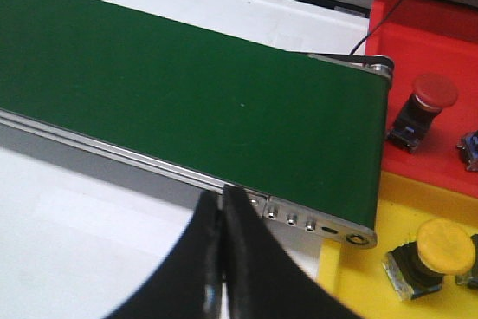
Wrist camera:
Question: You're trying to reach the yellow tray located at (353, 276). Move left or right?
Answer: right

Question: Is the target, the red button located at (434, 89), left or right of where the fingers are?
Answer: right

Question: Work out how much the end effector should move sideways and vertically to point at the large-looking yellow round button located at (445, 248).
Answer: 14.6 cm right, 11.7 cm down

Question: The yellow tray — depth?
Answer: roughly 34.6 cm

